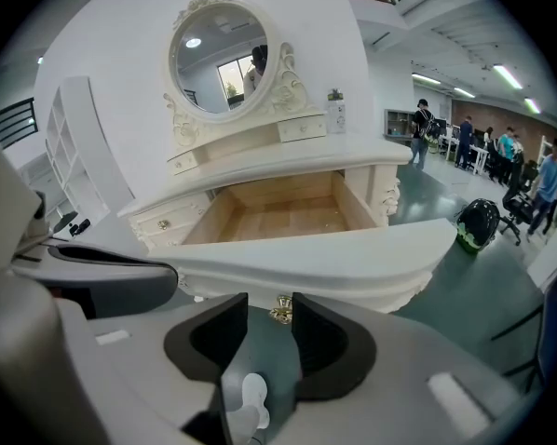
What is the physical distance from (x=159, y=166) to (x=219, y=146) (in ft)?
1.499

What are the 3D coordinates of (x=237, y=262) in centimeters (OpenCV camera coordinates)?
(-3.9, 3.9, 13.0)

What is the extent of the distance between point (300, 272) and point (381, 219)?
345 mm

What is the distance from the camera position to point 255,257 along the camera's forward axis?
0.131 meters

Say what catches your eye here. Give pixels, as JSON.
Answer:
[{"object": "brass knob", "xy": [279, 312]}]

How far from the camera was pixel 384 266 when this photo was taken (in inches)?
4.11

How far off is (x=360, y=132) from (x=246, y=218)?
627mm

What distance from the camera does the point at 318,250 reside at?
0.115 m

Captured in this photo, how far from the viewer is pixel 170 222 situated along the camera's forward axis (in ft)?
1.286

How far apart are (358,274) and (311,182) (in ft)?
1.004

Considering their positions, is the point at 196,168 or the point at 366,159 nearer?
the point at 366,159

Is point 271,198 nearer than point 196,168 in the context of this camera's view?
Yes

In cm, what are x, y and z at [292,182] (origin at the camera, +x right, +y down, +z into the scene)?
(4.0, -11.1, 37.6)

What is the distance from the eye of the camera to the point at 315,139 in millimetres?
446

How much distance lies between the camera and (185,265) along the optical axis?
14.5 cm

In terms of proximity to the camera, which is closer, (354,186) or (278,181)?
(354,186)

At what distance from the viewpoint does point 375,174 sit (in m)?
0.278

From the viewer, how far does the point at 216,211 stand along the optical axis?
330mm
